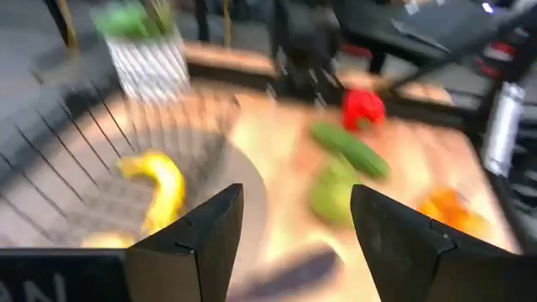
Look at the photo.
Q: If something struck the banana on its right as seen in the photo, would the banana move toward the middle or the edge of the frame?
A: the edge
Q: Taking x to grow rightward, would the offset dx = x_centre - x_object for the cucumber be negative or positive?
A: negative
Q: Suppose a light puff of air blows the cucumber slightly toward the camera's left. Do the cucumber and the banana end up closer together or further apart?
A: closer together
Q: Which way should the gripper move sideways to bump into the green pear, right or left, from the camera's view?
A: right
